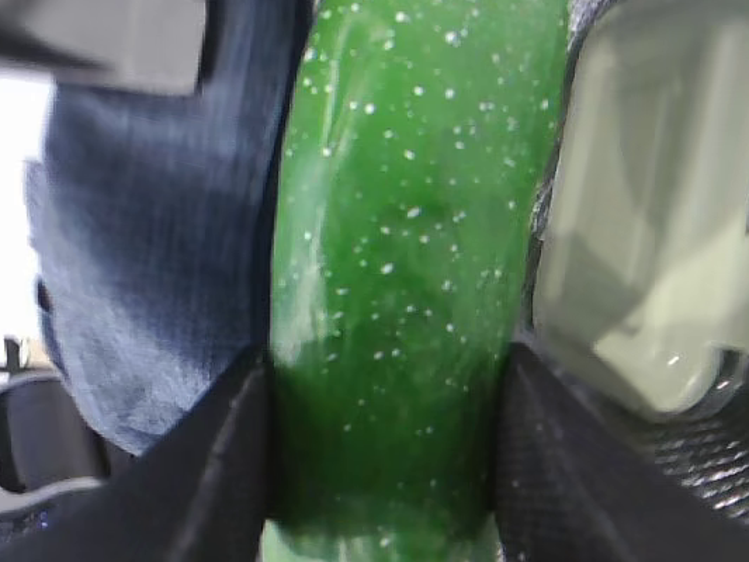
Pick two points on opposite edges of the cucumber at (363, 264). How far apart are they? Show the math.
Physical span ≈ 3.7 cm
Endpoints: (274, 253), (521, 286)
Apparent span = √((521 − 274)² + (286 − 253)²) = 249 px
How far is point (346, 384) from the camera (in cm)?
9.7
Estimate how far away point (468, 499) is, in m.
0.10
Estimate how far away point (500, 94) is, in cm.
9.5
